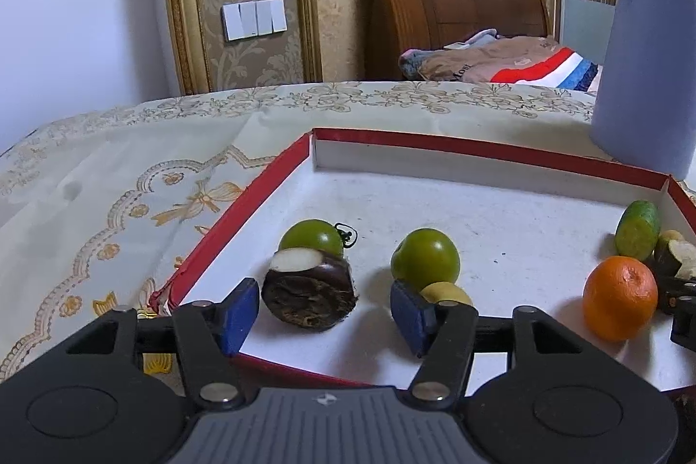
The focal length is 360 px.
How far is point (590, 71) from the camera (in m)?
1.44
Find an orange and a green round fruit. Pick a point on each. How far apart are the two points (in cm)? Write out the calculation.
Orange: at (619, 291), depth ≈ 12.1 cm
Green round fruit: at (426, 258), depth ≈ 15.7 cm
Gap across the image ≈ 9.2 cm
Depth gap = 15.7 − 12.1 = 3.6 cm
Total distance = √(gap across the image² + depth gap²) = √(9.2² + 3.6²) = 9.9 cm
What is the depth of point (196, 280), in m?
0.17
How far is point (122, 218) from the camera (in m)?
0.26
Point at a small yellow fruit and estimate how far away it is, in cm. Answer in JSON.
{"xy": [443, 291], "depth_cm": 13.4}
